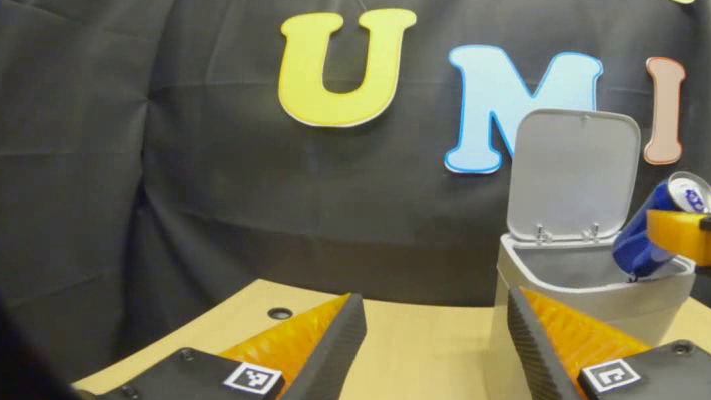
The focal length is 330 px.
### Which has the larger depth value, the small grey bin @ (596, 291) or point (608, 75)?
point (608, 75)

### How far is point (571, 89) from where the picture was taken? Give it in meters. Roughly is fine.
approx. 0.59m

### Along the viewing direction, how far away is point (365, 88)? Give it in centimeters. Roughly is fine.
approx. 73cm

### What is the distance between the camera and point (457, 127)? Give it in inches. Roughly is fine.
approx. 27in

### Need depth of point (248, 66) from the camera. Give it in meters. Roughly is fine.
approx. 0.82m

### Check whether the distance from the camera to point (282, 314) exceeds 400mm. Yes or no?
yes

